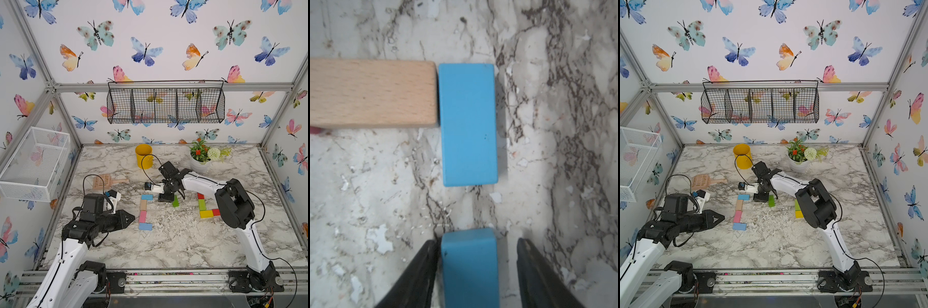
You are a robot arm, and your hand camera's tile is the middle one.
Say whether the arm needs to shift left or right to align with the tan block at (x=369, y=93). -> Left
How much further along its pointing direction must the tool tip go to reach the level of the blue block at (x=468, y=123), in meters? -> Approx. 0.022 meters
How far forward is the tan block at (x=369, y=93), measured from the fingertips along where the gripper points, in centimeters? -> Approx. 2.1 centimeters
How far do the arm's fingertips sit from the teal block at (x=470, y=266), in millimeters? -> Approx. 9 millimeters
